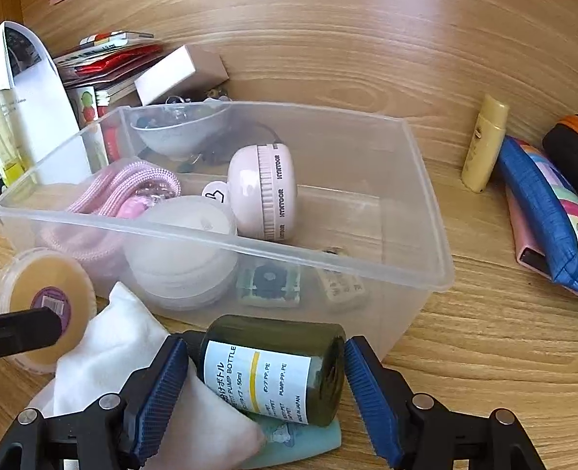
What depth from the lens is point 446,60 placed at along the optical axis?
0.790ft

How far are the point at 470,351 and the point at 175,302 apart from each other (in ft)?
0.56

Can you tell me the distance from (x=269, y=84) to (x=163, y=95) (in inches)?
4.51

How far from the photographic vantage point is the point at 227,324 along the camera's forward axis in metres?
0.11

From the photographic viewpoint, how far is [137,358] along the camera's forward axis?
99 millimetres

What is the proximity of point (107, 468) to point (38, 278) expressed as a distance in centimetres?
11.3

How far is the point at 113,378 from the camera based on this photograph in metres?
0.09

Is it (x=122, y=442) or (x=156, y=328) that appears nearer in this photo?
(x=122, y=442)

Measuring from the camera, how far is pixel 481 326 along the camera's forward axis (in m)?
0.16

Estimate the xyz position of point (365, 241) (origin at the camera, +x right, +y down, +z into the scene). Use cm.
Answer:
(5.4, 0.4, 21.0)

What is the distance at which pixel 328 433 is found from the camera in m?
0.10

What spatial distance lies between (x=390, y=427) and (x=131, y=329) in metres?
0.10

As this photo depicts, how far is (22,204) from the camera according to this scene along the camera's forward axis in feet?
0.48

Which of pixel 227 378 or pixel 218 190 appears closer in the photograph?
pixel 227 378

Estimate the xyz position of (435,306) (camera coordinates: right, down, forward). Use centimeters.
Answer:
(9.2, 4.2, 16.8)

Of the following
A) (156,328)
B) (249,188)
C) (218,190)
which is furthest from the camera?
(218,190)

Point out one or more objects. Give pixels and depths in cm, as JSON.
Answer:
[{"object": "round pink gadget", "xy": [263, 193], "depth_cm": 16.0}, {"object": "white round case", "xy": [182, 250], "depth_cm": 10.8}, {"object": "dark green pump bottle", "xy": [269, 367], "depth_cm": 9.3}]

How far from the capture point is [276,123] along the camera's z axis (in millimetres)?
225
